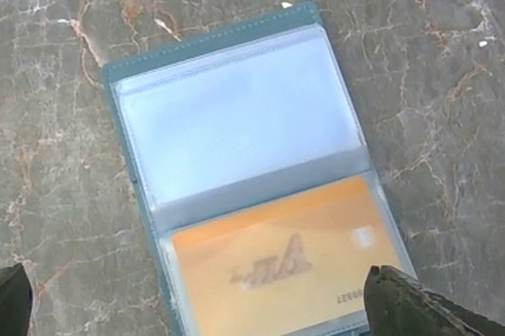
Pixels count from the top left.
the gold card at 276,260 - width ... 0.054 metres
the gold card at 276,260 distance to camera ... 0.245 metres
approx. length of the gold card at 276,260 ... 0.086 metres
